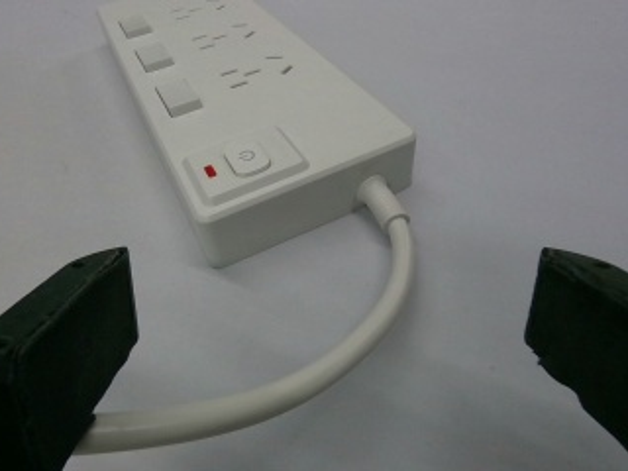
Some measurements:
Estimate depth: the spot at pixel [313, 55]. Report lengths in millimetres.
200 mm

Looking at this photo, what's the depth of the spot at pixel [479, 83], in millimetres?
223 mm

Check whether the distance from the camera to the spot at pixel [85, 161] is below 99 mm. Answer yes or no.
no

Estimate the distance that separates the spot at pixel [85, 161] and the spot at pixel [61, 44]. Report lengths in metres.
0.145 m

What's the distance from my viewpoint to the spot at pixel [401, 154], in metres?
0.159 m

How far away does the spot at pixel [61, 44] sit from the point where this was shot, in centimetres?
28.1 cm

